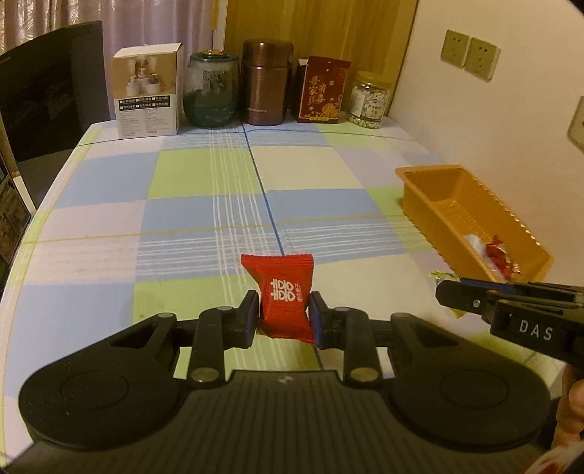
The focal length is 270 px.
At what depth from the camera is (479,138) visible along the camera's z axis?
1.528 feet

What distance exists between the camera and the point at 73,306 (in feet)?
0.750

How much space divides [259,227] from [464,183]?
1.321ft

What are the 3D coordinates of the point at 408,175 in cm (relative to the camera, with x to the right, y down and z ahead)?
(19.4, -8.7, 38.9)

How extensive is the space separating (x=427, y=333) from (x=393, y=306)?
0.755ft

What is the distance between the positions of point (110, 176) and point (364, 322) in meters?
0.464

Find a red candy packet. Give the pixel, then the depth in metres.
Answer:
(283, 291), 0.145 metres

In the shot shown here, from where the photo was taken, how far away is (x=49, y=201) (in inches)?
13.07

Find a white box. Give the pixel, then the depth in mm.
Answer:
(147,98), 440 mm

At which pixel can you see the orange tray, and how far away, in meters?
(431,182), 0.421 meters

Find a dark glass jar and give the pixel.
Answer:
(210, 91)

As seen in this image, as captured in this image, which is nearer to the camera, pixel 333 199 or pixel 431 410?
pixel 431 410

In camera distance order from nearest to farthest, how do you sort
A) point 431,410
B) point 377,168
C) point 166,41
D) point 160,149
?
point 431,410
point 160,149
point 377,168
point 166,41

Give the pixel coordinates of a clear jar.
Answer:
(371, 100)

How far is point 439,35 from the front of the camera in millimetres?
479

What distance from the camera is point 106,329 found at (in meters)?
0.223

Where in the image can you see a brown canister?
(266, 84)

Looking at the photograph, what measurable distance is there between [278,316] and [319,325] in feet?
0.121

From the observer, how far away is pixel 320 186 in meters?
0.439

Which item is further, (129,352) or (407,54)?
(407,54)

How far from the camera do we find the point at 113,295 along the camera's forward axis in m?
0.251

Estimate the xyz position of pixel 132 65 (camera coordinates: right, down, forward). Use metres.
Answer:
(-0.283, -0.310, 0.383)

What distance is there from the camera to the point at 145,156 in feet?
1.466
